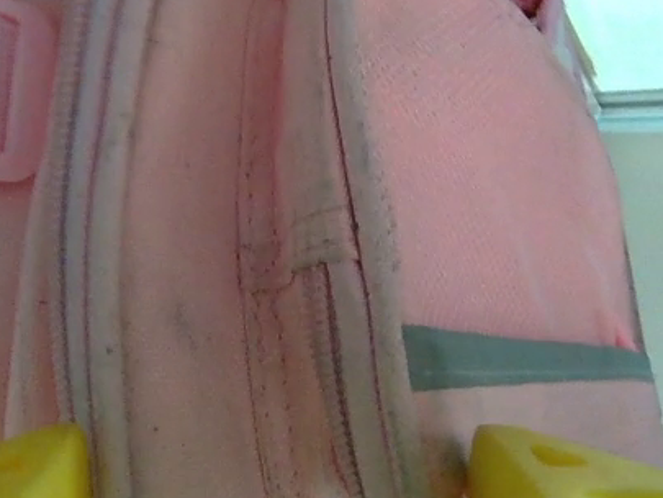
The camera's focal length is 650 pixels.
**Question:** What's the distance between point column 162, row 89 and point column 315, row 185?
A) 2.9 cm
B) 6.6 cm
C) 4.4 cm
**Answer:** A) 2.9 cm

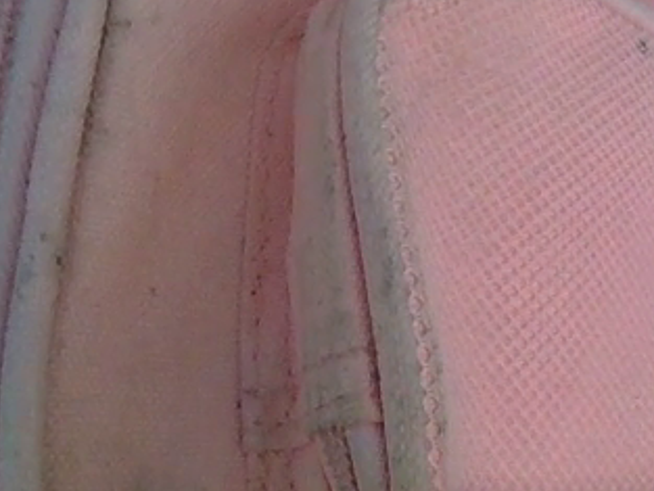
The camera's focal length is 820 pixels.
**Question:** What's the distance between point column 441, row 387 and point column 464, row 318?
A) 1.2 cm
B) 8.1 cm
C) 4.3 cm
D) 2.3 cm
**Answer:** A) 1.2 cm

